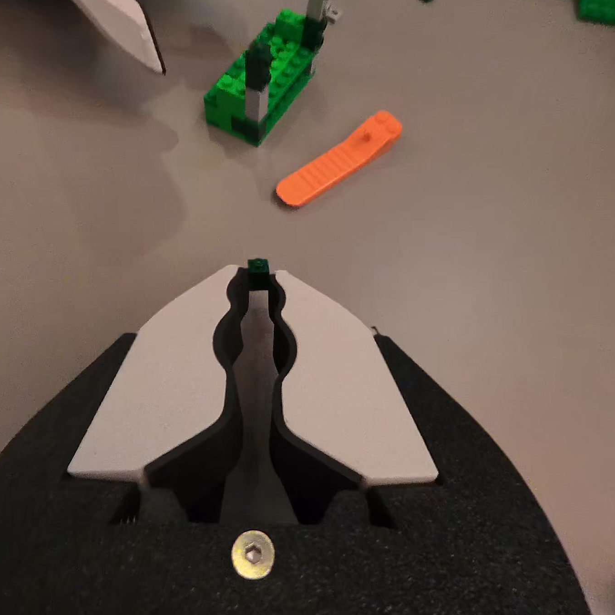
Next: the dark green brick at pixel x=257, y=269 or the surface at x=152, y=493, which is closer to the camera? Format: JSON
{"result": "surface at x=152, y=493"}

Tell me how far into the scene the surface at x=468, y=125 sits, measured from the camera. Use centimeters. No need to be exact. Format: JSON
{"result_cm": 21}

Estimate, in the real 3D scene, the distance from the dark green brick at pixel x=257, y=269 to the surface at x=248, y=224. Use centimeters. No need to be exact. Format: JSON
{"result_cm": 4}

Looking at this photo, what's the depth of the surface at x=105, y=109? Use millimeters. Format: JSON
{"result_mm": 181}

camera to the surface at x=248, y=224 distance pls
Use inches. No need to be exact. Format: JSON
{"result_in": 7}

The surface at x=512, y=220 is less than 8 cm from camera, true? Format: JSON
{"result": false}

